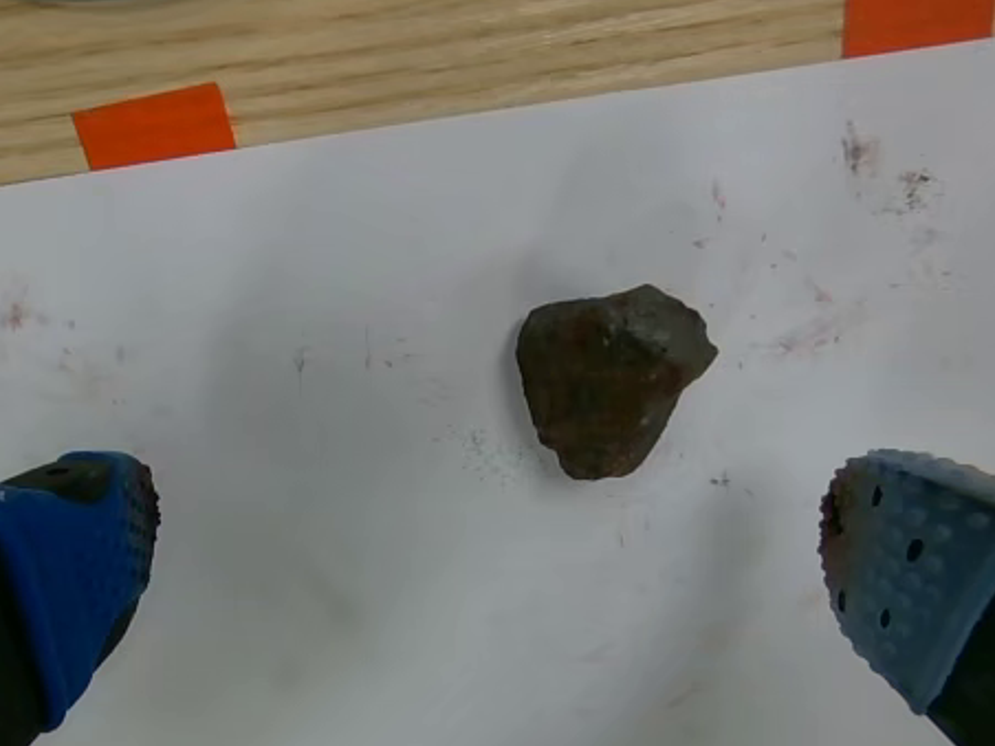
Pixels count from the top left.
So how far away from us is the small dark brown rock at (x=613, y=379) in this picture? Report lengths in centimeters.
About 11 cm from the camera.
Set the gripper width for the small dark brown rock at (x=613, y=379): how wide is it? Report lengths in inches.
Looks like 1 in.
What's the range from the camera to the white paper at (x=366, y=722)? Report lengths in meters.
The camera is 0.15 m from the white paper at (x=366, y=722).
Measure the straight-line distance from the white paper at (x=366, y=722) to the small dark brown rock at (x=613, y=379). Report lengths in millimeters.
77 mm
